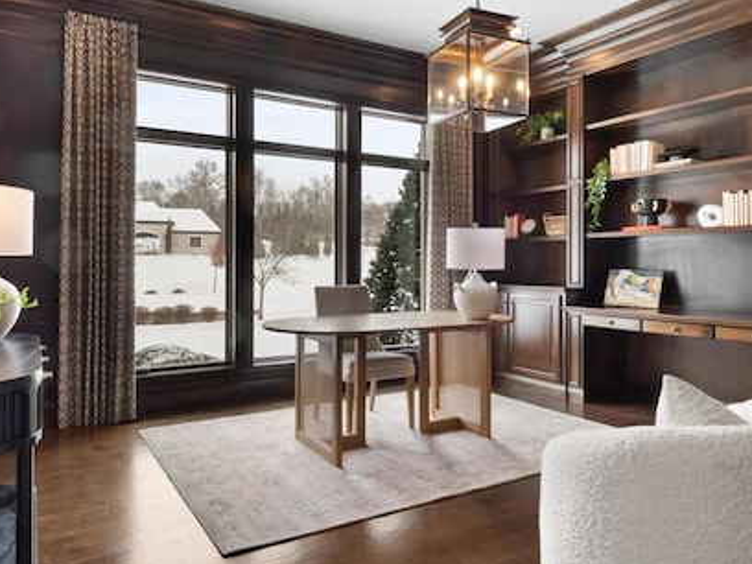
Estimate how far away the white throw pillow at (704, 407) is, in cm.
113.2
